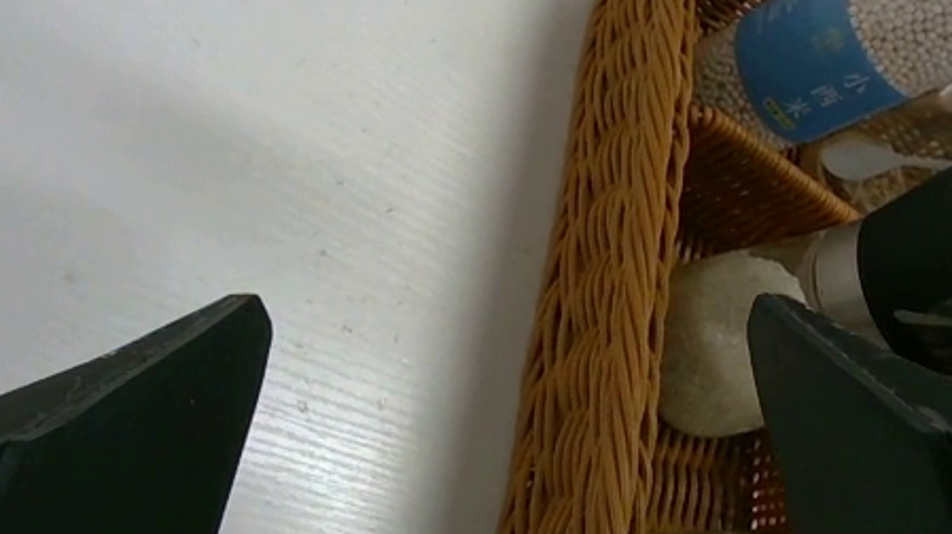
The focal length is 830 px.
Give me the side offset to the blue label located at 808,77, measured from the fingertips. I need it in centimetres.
right: 10.7 cm

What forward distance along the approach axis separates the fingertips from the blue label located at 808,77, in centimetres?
roughly 15.3 cm

